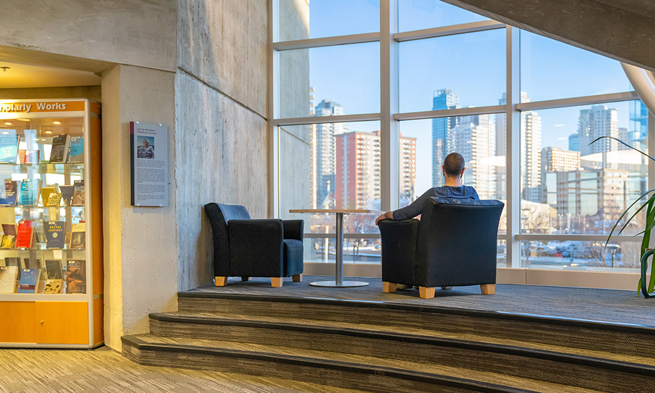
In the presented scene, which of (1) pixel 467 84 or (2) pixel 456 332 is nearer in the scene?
(2) pixel 456 332

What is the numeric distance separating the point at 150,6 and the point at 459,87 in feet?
11.9

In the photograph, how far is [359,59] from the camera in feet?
24.1

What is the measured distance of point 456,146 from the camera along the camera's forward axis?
6.88m

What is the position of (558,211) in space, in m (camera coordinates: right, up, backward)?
(2.57, -0.16, -6.41)

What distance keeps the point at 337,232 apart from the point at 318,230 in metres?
1.86

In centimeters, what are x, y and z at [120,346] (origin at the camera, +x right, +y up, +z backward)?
(-177, -129, -494)

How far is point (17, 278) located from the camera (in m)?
5.21

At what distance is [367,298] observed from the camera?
4.82 m

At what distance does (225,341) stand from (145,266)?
102 cm

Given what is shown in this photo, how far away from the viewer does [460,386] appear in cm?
350

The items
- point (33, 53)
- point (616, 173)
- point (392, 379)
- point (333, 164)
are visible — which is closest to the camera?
point (392, 379)

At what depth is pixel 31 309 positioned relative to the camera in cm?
509

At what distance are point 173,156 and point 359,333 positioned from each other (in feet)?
7.75

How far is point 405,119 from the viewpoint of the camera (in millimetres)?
7098

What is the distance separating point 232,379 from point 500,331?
1941 mm

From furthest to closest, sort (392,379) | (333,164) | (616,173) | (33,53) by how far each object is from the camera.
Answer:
1. (333,164)
2. (616,173)
3. (33,53)
4. (392,379)

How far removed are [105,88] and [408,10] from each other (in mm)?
3797

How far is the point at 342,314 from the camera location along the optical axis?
15.2ft

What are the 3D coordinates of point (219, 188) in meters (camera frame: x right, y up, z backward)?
(-1.15, 0.09, -6.12)

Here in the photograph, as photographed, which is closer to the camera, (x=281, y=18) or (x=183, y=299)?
(x=183, y=299)

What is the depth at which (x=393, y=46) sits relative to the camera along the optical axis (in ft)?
23.4

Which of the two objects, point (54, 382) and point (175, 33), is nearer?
point (54, 382)
